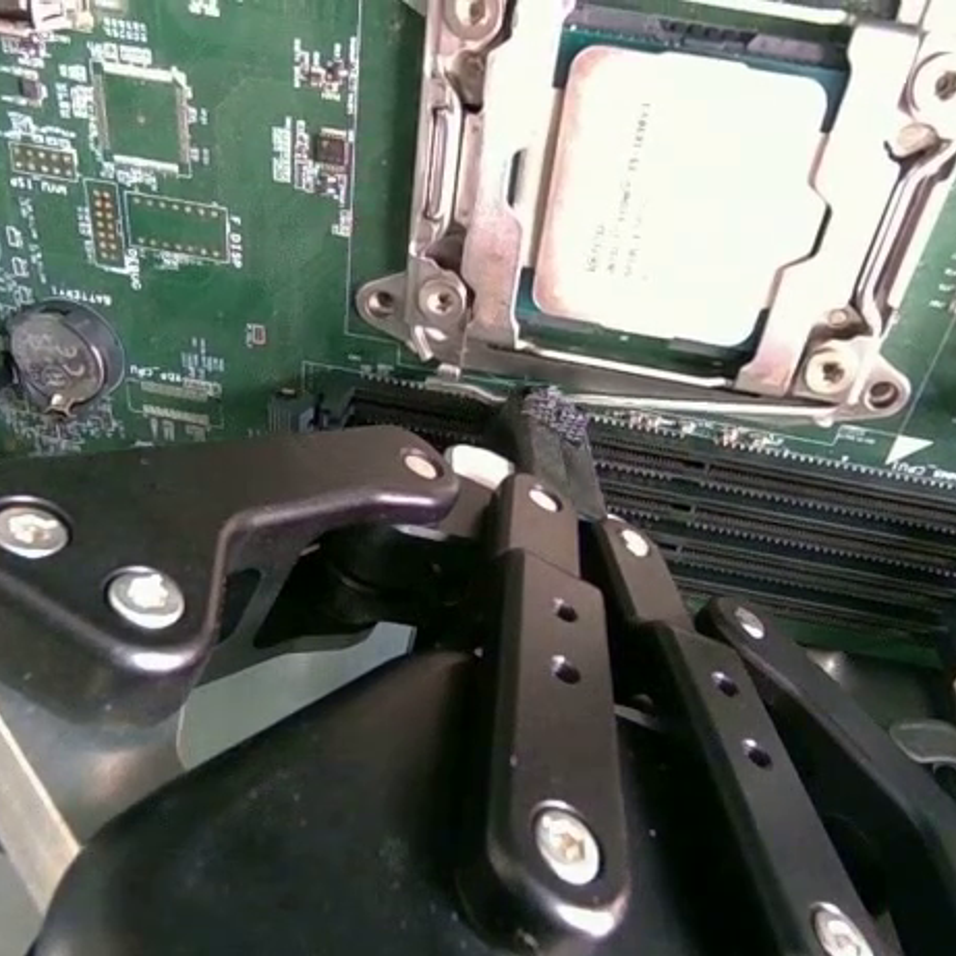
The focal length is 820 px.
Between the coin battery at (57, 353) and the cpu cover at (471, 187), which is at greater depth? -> coin battery
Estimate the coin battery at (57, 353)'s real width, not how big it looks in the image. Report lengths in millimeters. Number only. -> 23
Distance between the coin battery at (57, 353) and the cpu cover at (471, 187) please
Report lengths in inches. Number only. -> 3.7
